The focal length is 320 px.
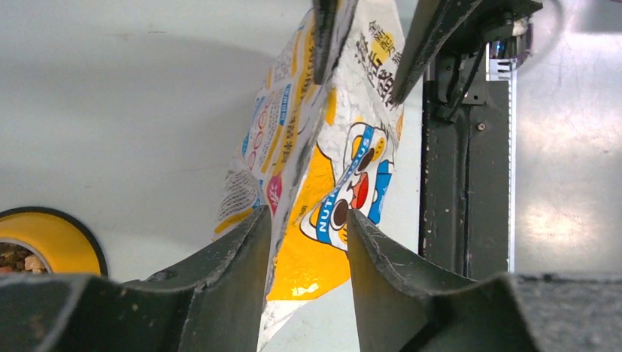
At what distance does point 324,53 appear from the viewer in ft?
0.474

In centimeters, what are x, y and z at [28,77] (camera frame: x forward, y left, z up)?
(45.8, 40.5, 14.2)

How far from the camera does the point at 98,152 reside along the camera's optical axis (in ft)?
1.481

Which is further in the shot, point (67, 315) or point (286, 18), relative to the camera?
point (286, 18)

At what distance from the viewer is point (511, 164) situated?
45.7 cm

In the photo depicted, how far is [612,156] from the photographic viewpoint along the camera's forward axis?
0.459 metres

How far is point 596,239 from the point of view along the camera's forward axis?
17.77 inches

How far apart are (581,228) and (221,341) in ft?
1.818

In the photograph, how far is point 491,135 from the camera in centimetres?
45.7

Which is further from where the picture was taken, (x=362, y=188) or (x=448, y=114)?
(x=448, y=114)

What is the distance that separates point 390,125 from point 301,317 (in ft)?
0.963

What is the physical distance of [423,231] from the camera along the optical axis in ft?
1.480

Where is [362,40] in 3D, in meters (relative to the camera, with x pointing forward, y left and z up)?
(0.236, -0.038, 0.099)

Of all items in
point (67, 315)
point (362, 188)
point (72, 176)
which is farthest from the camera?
point (72, 176)

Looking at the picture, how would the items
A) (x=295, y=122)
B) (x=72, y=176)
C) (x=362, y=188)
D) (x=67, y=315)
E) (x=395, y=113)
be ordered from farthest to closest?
(x=72, y=176) > (x=395, y=113) > (x=362, y=188) > (x=295, y=122) > (x=67, y=315)

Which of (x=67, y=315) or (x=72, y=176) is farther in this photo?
(x=72, y=176)

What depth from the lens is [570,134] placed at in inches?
18.17

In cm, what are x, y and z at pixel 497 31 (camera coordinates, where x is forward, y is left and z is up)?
(35.5, -20.7, 16.0)

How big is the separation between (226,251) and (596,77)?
0.601m

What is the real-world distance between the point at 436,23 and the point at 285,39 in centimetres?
37.5

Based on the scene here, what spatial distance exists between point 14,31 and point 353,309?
2.051ft

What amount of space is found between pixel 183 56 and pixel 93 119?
156mm

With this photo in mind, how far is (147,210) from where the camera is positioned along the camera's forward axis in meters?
0.447
